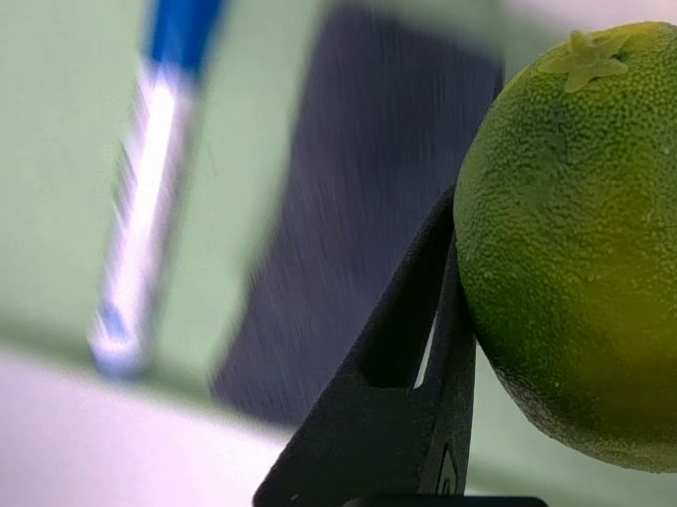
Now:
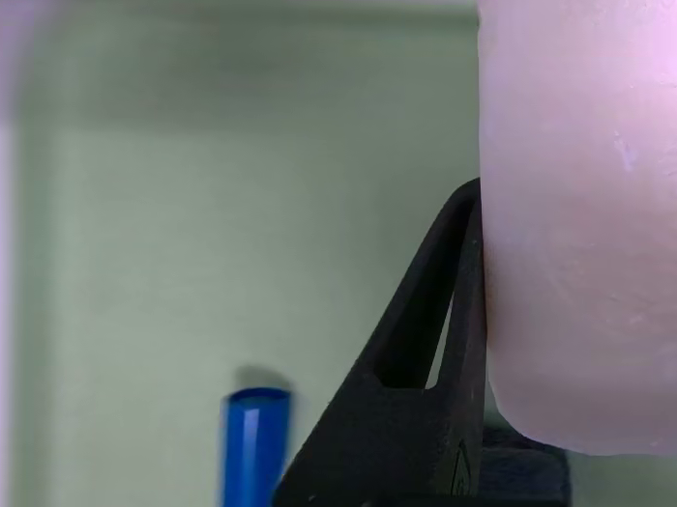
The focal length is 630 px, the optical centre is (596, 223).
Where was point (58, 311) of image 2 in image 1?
out of view
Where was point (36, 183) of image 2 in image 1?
out of view
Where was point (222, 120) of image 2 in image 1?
out of view
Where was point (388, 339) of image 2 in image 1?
on the gripper
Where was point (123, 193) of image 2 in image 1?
out of view
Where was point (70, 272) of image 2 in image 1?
out of view
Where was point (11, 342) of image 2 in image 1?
out of view
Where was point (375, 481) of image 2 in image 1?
on the gripper
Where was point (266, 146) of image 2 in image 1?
out of view
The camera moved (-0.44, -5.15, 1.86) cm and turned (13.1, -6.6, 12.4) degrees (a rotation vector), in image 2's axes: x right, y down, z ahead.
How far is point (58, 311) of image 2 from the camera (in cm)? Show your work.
Same point in image 1: out of view, so can't triangulate
Depth by eye ~ 20.5 cm
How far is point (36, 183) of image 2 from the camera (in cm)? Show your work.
Same point in image 1: out of view, so can't triangulate
Depth by eye ~ 20.6 cm
